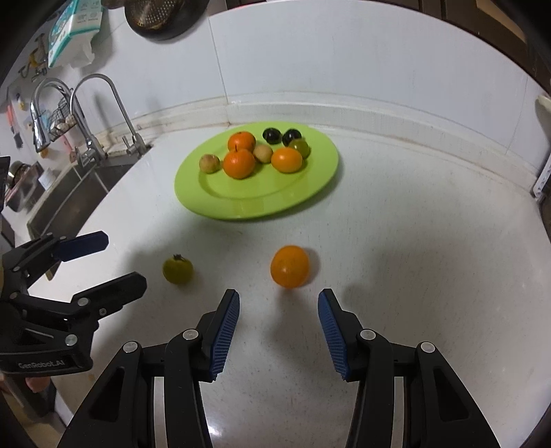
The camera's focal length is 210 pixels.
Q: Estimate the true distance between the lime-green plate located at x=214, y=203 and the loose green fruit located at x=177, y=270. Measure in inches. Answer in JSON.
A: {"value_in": 3.5}
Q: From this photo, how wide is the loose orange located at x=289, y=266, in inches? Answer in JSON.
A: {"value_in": 1.2}
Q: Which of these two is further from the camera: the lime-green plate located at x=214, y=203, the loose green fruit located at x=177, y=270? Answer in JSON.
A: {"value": "lime-green plate"}
